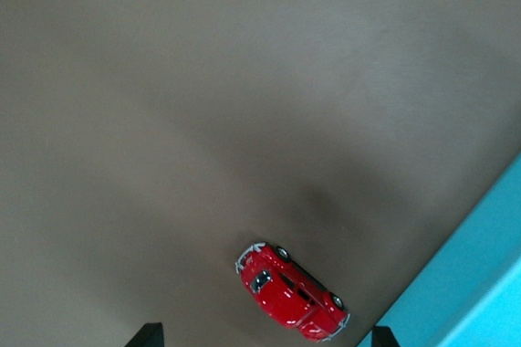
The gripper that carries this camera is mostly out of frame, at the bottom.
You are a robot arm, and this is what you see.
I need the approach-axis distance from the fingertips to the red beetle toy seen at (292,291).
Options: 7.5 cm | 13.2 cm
13.2 cm

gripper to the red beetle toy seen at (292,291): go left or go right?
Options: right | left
right

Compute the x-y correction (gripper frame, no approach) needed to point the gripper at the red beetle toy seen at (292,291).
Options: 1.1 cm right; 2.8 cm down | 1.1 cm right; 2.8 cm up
1.1 cm right; 2.8 cm down

